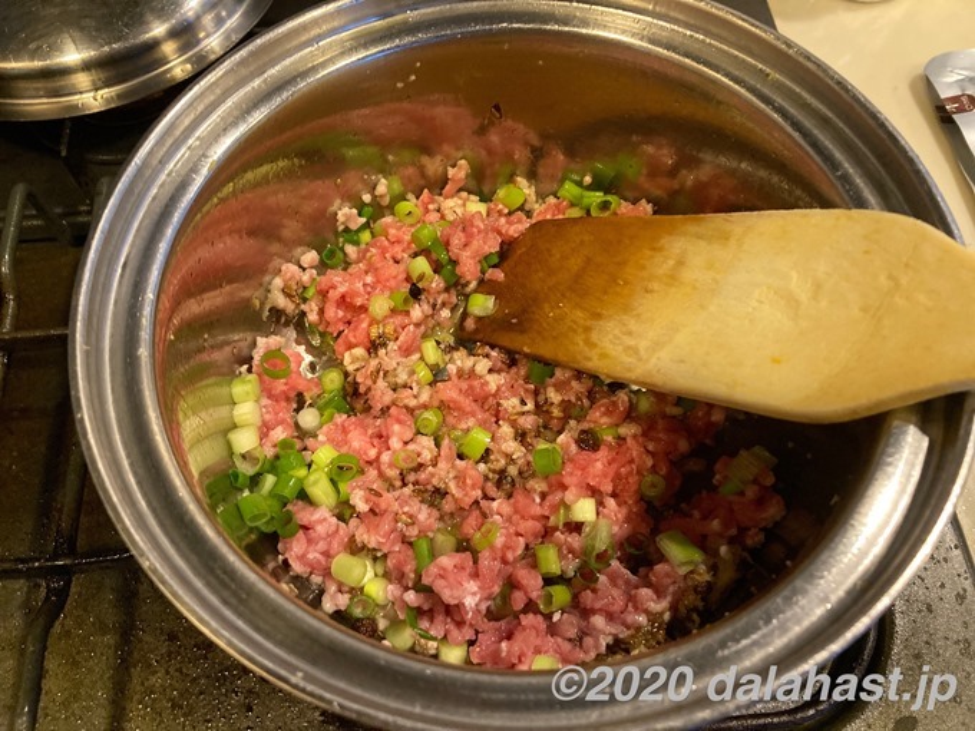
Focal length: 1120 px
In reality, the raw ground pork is 136 millimeters wide.
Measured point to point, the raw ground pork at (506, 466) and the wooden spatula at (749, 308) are 79 millimeters apart.
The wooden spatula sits 265 millimeters from the camera.
